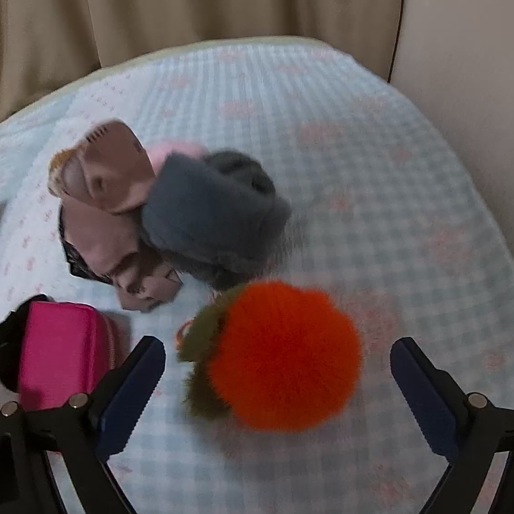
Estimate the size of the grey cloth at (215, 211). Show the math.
Actual span ≈ 7.4 cm
Opposite edges: (185, 272), (244, 155)
Span in pixels = √((244 − 185)² + (272 − 155)²) = 131 px
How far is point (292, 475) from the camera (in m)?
0.116
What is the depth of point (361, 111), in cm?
27.4
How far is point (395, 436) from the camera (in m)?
0.122
